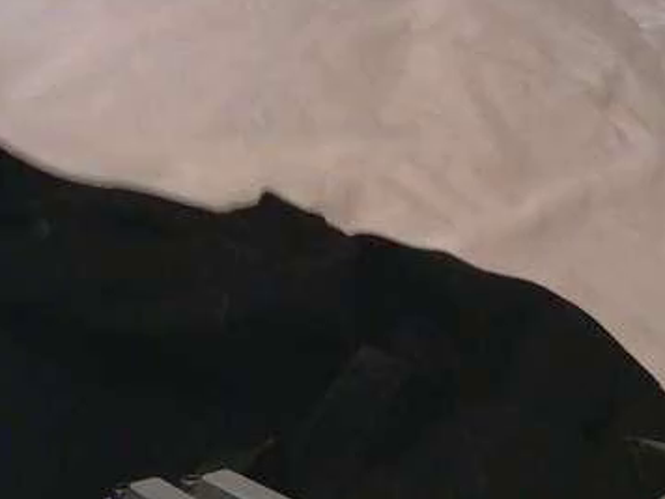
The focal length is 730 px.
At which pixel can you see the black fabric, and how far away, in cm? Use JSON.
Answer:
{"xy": [56, 318], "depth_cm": 22.9}

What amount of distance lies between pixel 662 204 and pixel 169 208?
1.055 feet

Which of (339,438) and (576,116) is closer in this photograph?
(339,438)

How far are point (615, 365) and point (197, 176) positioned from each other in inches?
7.95

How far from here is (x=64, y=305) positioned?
231mm

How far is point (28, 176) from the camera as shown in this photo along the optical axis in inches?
11.57

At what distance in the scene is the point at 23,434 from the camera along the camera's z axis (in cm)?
20.3

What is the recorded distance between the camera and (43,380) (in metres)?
0.219

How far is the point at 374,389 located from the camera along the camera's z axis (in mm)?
228

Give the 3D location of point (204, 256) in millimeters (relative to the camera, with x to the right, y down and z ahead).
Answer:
(-44, 3, 261)

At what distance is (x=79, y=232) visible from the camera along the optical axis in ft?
0.867

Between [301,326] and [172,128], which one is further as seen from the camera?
[172,128]

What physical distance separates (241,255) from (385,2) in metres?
0.425

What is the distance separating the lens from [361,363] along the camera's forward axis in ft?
0.777

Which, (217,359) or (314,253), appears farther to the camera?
(314,253)

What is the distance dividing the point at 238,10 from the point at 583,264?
294mm

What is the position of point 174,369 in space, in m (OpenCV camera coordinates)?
(-0.047, 0.036, 0.227)

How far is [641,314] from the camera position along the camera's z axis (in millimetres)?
345
